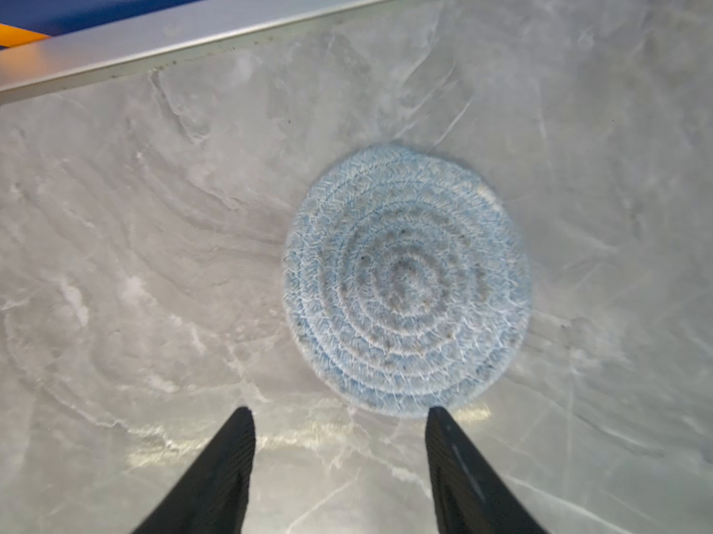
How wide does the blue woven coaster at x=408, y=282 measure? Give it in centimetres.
approx. 10.4 centimetres
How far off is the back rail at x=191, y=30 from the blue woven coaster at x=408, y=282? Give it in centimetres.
approx. 16.5 centimetres
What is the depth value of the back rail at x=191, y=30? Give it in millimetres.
approx. 169 millimetres
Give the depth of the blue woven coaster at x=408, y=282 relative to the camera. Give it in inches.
approx. 5.3 inches
